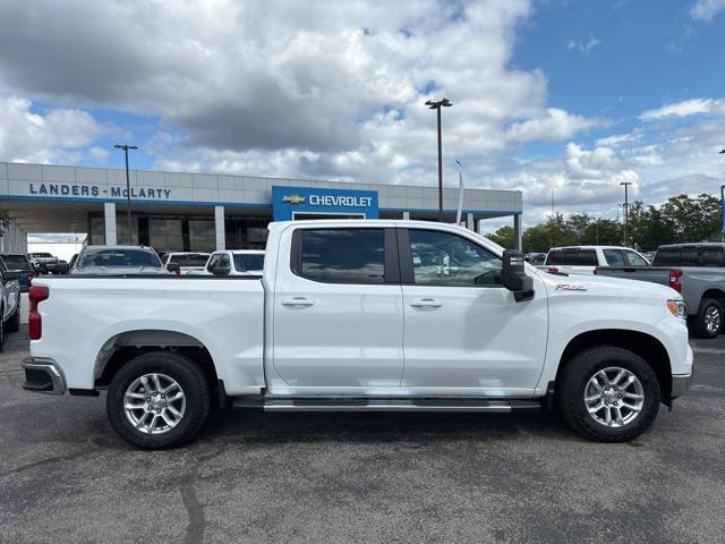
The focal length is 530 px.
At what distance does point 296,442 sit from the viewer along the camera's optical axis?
15.0 ft

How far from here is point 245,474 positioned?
395 centimetres

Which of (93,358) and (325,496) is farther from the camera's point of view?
(93,358)

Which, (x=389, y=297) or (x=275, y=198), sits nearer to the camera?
(x=389, y=297)

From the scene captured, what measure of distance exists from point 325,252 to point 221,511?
214 cm

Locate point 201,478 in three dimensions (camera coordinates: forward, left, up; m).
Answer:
(3.89, 1.19, -1.52)

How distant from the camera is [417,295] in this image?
435 centimetres

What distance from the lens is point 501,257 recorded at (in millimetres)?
4469

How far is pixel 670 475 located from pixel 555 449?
82 cm

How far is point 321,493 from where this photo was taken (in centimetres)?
363

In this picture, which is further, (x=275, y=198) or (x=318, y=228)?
(x=275, y=198)

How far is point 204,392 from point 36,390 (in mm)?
1379

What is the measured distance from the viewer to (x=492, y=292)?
4387 mm

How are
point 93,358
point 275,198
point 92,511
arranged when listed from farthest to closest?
point 275,198
point 93,358
point 92,511

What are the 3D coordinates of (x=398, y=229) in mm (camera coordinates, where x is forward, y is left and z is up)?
(4590, -311, 370)

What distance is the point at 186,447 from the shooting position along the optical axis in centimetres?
448

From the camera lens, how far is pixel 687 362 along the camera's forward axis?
450cm

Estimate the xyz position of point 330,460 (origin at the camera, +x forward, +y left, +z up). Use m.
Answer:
(4.18, 0.26, -1.50)

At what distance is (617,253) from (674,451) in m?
9.12

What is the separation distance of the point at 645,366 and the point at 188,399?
383 cm

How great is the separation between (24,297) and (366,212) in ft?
86.9

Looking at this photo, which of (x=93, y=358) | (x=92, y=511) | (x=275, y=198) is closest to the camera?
(x=92, y=511)

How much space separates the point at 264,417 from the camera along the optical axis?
5.30 meters
